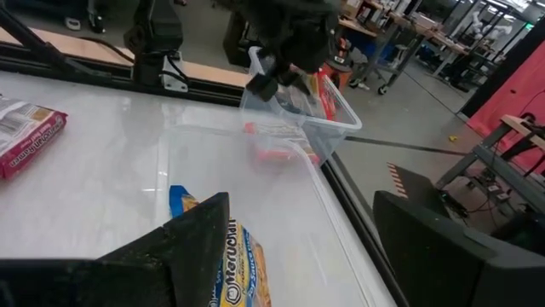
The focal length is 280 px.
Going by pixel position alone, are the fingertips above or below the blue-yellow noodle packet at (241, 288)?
above
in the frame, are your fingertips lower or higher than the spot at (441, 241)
higher
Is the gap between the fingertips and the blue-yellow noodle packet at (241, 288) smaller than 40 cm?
yep
